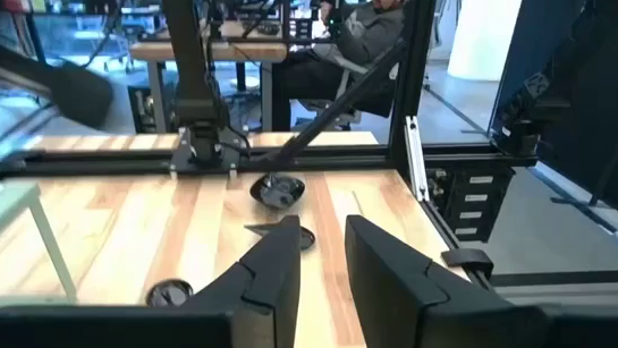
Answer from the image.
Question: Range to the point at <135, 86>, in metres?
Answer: Depth: 2.42 meters.

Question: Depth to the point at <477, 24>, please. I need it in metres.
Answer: Somewhere near 4.04 meters.

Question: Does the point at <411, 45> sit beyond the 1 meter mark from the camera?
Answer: no

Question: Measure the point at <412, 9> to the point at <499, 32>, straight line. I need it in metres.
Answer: About 4.01 meters, straight-line.

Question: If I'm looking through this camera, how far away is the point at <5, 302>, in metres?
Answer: 0.40 meters or so.

